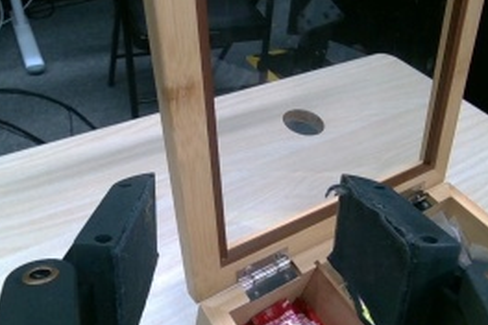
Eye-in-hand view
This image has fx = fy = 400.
Looking at the hinge located at (272, 272), how wide is it, in inches?
approximately 0.7 inches

Depth estimate for the hinge located at (272, 272), please. In inches, please.
approximately 9.6 inches

